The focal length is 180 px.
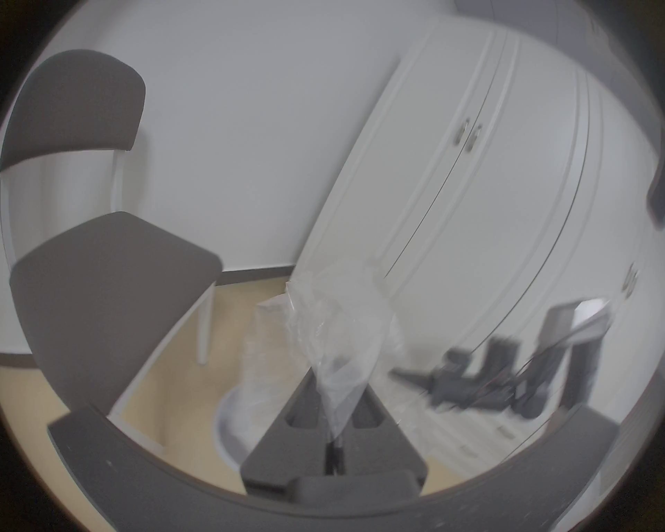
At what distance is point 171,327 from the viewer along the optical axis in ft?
0.640

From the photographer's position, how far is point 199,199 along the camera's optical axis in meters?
0.557

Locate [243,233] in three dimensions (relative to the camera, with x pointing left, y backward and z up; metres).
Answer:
(0.428, -0.805, 0.160)

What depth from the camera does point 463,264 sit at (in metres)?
0.480

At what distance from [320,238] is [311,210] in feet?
1.058

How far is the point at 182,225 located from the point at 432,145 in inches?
37.43

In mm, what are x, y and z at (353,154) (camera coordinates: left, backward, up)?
(-86, -658, 458)

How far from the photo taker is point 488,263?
432 millimetres

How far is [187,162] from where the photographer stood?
1.459 ft

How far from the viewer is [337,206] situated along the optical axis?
0.728 m

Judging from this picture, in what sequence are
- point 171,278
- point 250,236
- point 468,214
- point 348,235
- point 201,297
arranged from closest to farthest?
point 171,278 < point 201,297 < point 468,214 < point 348,235 < point 250,236

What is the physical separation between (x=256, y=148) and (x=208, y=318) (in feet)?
2.048

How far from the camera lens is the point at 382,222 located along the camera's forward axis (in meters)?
0.622

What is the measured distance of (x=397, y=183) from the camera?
22.60 inches

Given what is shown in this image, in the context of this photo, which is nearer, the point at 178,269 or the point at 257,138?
the point at 178,269

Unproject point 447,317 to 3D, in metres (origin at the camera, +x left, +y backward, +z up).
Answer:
(-0.379, -0.519, -0.169)

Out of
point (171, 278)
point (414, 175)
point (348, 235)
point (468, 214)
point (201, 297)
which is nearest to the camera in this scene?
point (171, 278)

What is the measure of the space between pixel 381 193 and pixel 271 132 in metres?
0.491

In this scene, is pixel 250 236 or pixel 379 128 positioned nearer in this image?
pixel 379 128

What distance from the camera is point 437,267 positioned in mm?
529

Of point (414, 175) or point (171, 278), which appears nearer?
point (171, 278)

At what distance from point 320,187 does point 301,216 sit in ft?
0.646

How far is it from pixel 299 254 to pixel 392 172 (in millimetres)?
797
